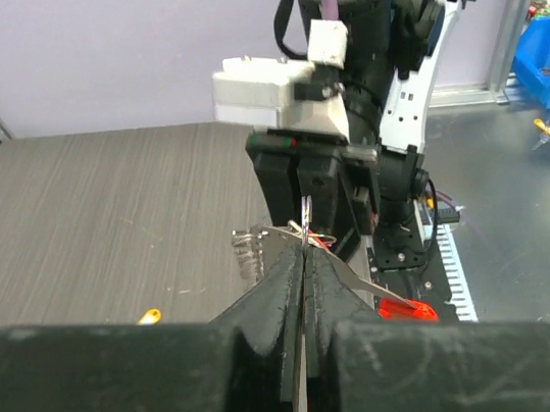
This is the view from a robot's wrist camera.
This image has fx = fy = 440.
The image puts the spot at pixel column 460, row 3 at a depth of 0.51 meters.
Given the spot at pixel column 364, row 169 and the spot at pixel column 44, row 20, the farther one from the lens is the spot at pixel column 44, row 20.
The additional distance from the camera to the spot at pixel column 169, row 101, beyond the spot at pixel column 412, row 337, is 0.85 meters.
